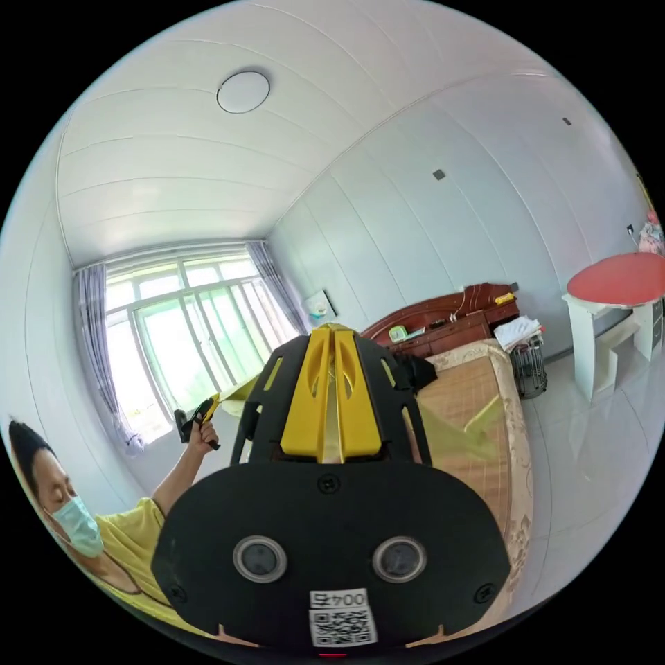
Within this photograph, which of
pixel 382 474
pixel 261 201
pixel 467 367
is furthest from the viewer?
pixel 261 201

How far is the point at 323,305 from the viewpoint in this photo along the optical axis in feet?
9.608

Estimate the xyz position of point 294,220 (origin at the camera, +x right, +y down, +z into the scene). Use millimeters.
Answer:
(-604, -1851, 2694)

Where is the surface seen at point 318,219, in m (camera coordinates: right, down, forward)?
(-0.210, -1.692, 2.472)

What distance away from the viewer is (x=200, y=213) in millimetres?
1869

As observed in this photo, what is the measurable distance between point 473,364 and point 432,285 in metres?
0.989

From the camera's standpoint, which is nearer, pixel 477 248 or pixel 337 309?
pixel 477 248

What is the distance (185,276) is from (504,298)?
12.619ft

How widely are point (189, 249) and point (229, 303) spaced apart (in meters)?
1.095

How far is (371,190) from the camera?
192.4 centimetres

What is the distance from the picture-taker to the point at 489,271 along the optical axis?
1.545m

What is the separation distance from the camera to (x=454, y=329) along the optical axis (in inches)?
69.58

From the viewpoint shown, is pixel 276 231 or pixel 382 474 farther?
pixel 276 231

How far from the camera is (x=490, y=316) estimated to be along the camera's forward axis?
1506 mm

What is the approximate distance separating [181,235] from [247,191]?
1.144 m

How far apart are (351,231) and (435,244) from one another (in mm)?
1065

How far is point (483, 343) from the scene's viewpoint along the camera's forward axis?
58.55 inches

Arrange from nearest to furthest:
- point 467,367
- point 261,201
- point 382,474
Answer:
point 382,474 → point 467,367 → point 261,201

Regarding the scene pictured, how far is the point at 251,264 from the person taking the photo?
308.9 cm

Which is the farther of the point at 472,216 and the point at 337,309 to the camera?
the point at 337,309

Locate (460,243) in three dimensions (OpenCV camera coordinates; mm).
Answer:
(1347, -989, 1623)

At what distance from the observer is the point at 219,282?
8.388 feet

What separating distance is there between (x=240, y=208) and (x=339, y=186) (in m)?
1.405
